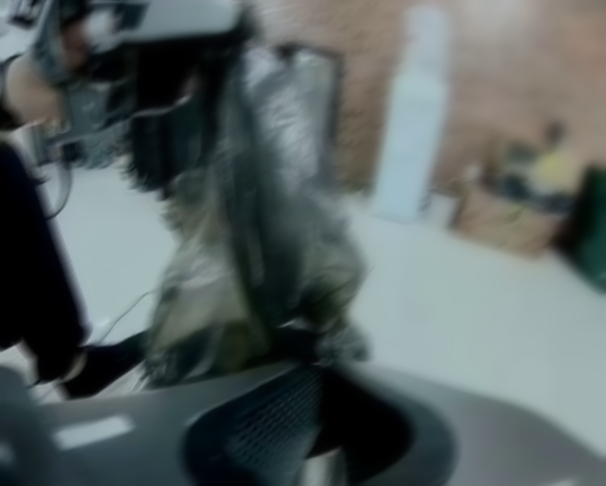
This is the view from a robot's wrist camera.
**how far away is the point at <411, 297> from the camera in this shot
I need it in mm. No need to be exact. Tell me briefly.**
I'd say 724 millimeters.

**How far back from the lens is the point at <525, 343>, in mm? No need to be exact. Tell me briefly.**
501 millimeters from the camera.

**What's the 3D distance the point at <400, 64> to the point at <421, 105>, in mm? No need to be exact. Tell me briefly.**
It comes to 320 millimeters.

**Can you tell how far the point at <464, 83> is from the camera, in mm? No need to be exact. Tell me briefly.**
Roughly 1094 millimeters from the viewpoint.

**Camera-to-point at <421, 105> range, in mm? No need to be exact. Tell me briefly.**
Depth: 990 millimeters.

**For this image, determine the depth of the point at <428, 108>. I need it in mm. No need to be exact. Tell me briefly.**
About 978 millimeters.

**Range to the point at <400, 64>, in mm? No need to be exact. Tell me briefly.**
Roughly 1030 millimeters from the viewpoint.

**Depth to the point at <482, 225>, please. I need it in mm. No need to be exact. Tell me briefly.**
It's 1083 millimeters away.

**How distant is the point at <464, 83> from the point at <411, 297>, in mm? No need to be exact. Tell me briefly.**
They're about 1492 millimeters apart.

